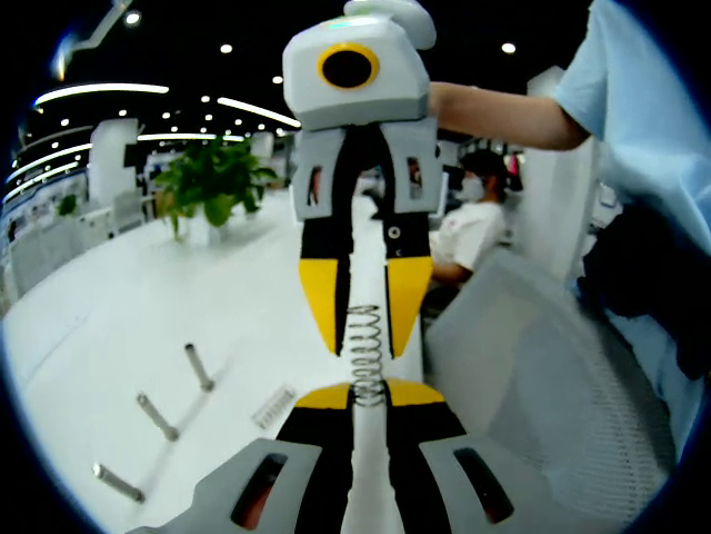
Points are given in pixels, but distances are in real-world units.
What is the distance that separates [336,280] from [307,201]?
0.153 ft

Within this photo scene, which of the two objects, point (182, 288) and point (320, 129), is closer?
point (320, 129)

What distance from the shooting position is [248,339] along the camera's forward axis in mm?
266

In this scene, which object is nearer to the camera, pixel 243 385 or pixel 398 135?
pixel 398 135

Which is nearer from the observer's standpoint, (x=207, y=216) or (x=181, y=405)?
(x=181, y=405)

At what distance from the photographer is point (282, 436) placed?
57 mm

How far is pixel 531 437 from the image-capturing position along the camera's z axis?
0.11 metres

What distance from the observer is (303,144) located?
12.4cm

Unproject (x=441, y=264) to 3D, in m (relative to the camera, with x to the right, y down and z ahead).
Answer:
(0.304, -0.033, 0.875)

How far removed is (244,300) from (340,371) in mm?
202

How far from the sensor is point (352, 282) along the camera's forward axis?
43.7 cm

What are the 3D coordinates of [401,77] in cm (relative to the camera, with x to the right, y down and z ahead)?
(1.9, -9.4, 8.4)

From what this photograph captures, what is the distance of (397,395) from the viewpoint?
89mm

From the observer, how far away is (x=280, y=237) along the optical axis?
64.2cm

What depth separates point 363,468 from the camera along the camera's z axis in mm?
142

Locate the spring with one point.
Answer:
[367,354]

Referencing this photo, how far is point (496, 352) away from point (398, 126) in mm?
205

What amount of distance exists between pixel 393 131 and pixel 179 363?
0.31 meters
